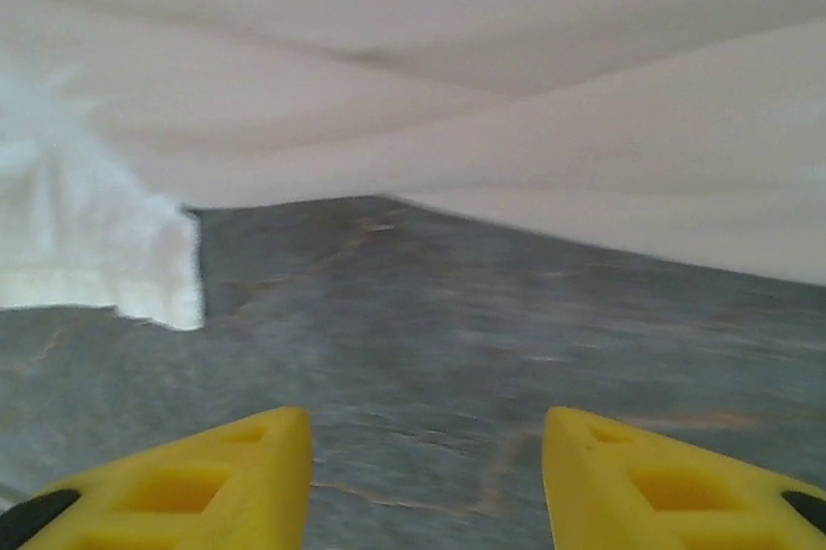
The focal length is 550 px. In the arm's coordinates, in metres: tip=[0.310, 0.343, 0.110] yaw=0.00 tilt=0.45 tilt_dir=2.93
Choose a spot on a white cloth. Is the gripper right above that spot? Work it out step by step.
White cloth: pixel (624, 73)
Where the gripper would land: (551, 250)
Error right in the image ≈ 0.016 m
Error up in the image ≈ 0.053 m
Image right, in the arm's axes = (cos(yaw), sin(yaw)) = (cos(0.00), sin(0.00)) = (1.000, 0.000)
Image up, in the arm's axes = (-sin(yaw), cos(yaw)) = (0.000, 1.000)
Move = error right * image right + error up * image up = 0.016 * (1.000, 0.000) + 0.053 * (0.000, 1.000) = (0.016, 0.053) m
Goal = tip + move = (0.310, 0.343) + (0.016, 0.053) = (0.326, 0.396) m
Distance to move = sqrt(0.016^2 + 0.053^2) = 0.055 m
Lined up (within 0.02 m)? 0.055 >= 0.02, so no
